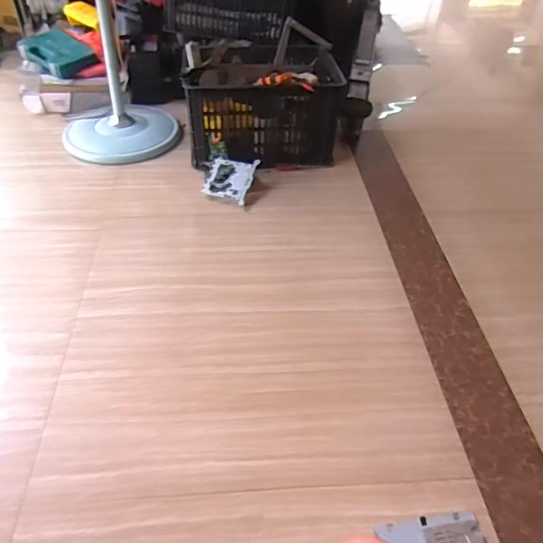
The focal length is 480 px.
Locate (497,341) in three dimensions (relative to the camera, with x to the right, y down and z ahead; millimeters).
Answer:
(526, 162, 1112)

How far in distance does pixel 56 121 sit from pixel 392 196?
139.5 centimetres

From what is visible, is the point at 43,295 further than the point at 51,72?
No

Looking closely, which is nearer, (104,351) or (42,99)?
(104,351)

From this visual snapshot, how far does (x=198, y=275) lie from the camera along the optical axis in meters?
1.24

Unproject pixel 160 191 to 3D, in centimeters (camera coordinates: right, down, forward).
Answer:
(-35.8, -25.8, 153.4)

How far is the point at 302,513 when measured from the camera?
0.83m

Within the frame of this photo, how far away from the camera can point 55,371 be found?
3.355ft

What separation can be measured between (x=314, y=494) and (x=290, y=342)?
0.34 meters

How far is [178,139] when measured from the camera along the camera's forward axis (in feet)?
5.74

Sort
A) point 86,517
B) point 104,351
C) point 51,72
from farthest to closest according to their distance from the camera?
1. point 51,72
2. point 104,351
3. point 86,517

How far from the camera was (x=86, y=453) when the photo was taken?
882 millimetres

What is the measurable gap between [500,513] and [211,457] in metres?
0.52

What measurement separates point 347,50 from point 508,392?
5.947 feet

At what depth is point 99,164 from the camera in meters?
1.71

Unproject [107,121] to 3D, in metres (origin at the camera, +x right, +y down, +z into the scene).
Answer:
(-0.608, -0.558, 1.772)

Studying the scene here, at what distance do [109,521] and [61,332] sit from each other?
1.500 feet

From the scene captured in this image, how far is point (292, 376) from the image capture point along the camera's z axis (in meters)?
1.03

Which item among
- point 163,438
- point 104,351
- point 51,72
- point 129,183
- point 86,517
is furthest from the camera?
point 51,72

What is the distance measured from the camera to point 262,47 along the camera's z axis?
72.66 inches

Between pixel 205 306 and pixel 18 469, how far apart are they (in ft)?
1.64

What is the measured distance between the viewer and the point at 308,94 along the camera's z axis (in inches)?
58.21
